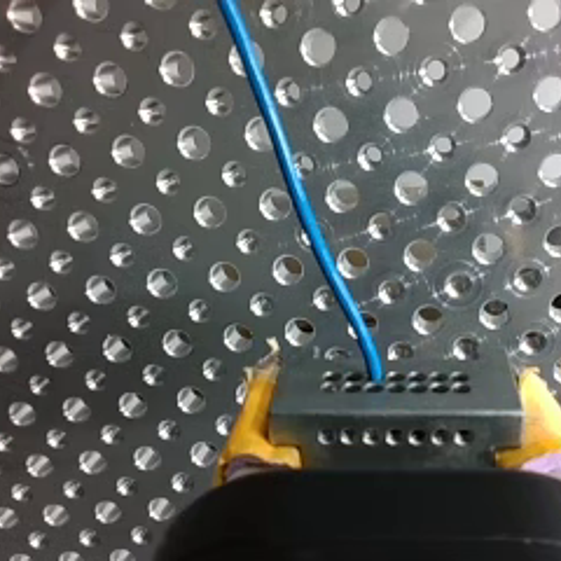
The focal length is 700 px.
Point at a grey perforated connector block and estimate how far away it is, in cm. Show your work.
Location: (426, 419)
Opposite edges: (271, 416), (519, 411)
Apparent size = √((519 − 271)² + (416 − 411)²) = 248 px
Actual size ≈ 4.0 cm
Distance = focal length × actual size ÷ apparent size = 700 × 4.0 ÷ 248 = 11.3 cm
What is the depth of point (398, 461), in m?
0.12
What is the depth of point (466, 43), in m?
0.18
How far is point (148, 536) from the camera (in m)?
0.25
